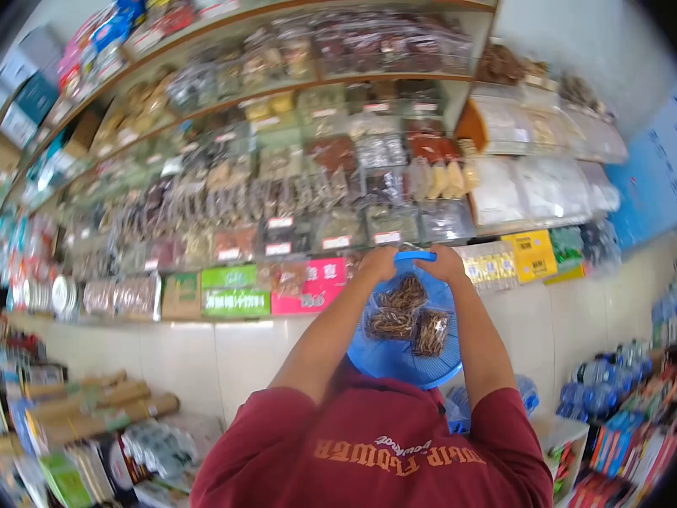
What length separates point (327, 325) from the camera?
0.46 meters

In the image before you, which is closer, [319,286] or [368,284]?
[368,284]

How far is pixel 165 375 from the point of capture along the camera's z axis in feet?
5.26

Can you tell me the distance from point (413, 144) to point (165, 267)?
1.16 metres

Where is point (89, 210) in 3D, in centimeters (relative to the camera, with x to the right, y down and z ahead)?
(-166.6, -31.2, 111.3)

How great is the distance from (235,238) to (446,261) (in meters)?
0.79

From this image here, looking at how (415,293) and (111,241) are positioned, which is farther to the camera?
(111,241)

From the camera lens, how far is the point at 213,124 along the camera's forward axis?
91.3cm

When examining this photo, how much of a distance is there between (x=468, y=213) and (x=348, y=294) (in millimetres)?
696

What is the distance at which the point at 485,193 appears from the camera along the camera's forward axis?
3.039ft

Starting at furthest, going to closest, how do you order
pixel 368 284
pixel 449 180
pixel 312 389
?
1. pixel 449 180
2. pixel 368 284
3. pixel 312 389

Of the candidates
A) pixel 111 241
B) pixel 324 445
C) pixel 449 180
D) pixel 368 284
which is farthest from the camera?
pixel 111 241

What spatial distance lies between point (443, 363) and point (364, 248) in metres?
0.50

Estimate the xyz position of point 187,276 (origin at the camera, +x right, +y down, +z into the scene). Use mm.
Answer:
(-662, 98, 1005)

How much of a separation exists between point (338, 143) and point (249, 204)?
45.9cm

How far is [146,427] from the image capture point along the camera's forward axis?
982mm

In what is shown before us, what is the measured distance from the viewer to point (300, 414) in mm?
299

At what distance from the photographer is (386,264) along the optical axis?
0.60 m

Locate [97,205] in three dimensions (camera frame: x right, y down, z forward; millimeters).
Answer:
(-1447, -308, 1042)

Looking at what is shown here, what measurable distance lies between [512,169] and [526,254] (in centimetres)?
39.5

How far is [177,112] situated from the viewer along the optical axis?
2.059 feet

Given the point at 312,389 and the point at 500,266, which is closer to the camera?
the point at 312,389

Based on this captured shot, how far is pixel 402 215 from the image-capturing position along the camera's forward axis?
947 mm
